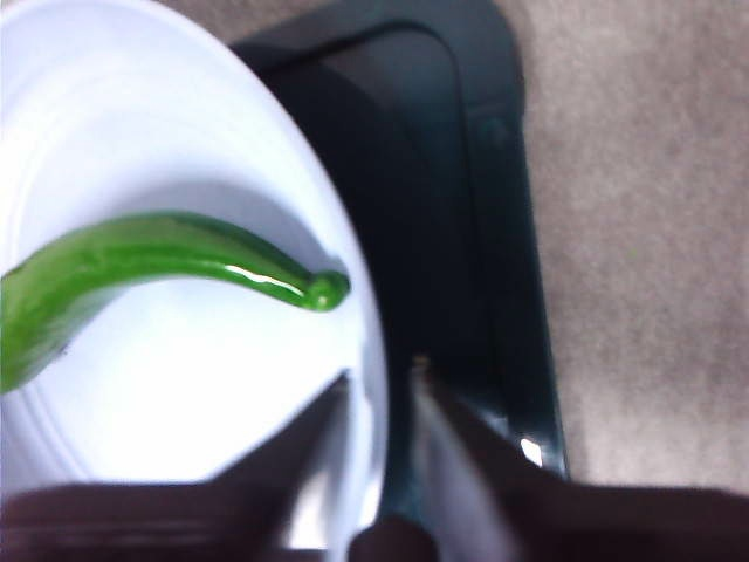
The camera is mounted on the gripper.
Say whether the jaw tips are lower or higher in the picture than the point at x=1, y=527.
higher
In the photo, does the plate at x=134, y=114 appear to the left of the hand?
yes
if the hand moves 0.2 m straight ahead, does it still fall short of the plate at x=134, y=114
no
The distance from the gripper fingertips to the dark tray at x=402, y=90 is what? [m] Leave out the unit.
0.078
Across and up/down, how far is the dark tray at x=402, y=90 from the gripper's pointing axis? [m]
right: 0.004, then up: 0.068
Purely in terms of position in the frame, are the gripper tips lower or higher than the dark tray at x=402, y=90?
lower
